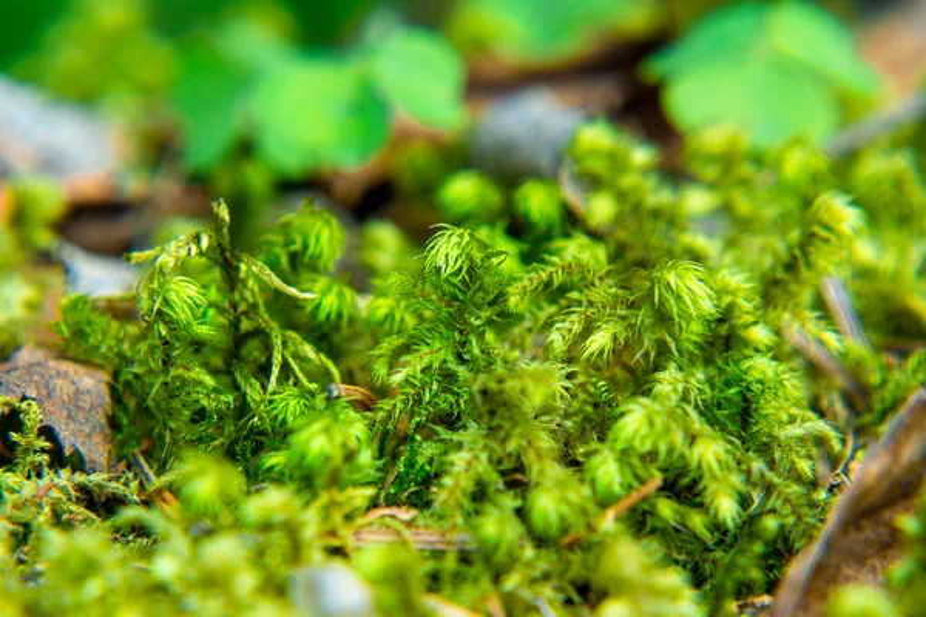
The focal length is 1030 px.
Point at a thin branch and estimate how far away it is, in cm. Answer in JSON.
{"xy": [829, 367], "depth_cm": 14.4}
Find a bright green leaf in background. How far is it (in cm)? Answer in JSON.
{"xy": [750, 107], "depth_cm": 18.9}
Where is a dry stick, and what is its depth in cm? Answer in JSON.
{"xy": [415, 539], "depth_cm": 11.5}
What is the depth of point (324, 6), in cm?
24.6
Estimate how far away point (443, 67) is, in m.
0.198
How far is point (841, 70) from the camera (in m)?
0.194
